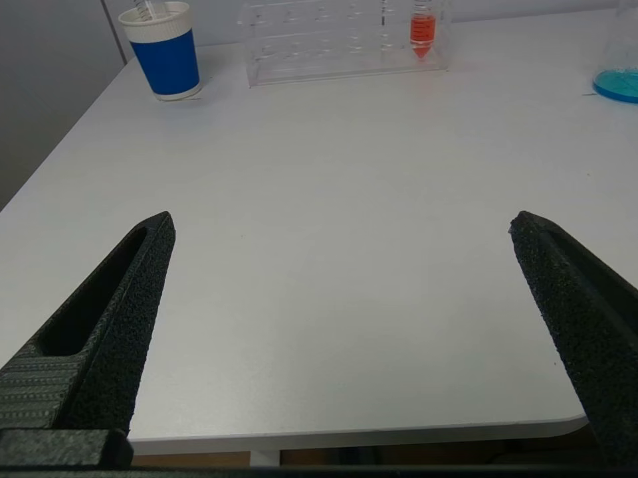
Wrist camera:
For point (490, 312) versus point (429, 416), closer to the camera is point (429, 416).
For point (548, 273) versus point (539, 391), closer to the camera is point (548, 273).
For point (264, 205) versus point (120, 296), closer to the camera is point (120, 296).
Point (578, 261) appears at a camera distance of 3.9 inches.
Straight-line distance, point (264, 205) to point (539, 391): 8.9 inches.
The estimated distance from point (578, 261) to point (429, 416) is 5.4 inches.
